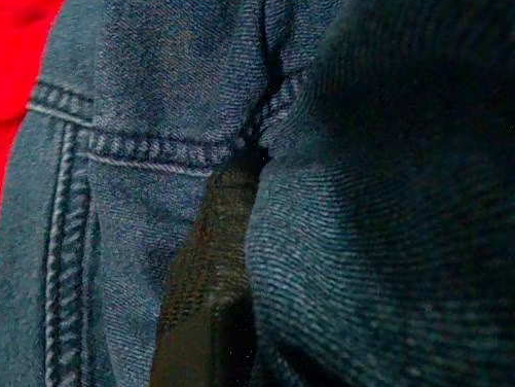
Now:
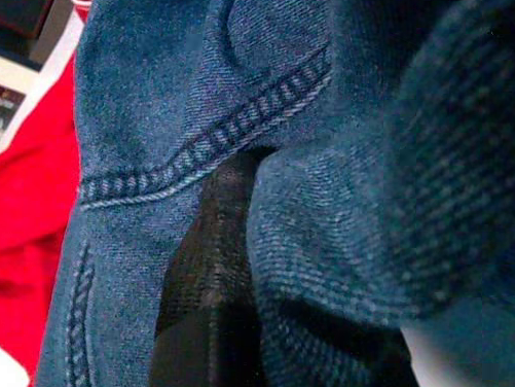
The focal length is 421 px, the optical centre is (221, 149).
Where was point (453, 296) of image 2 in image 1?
on the gripper
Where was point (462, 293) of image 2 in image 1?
on the gripper
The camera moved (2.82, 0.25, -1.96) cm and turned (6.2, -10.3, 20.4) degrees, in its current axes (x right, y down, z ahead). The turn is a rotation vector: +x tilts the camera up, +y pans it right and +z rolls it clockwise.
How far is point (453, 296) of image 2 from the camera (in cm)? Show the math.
Same point in image 1: it moves with the camera, so can't triangulate
Depth by eye ≈ 5.3 cm
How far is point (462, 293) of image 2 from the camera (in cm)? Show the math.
Same point in image 1: it moves with the camera, so can't triangulate
Depth by eye ≈ 5.4 cm
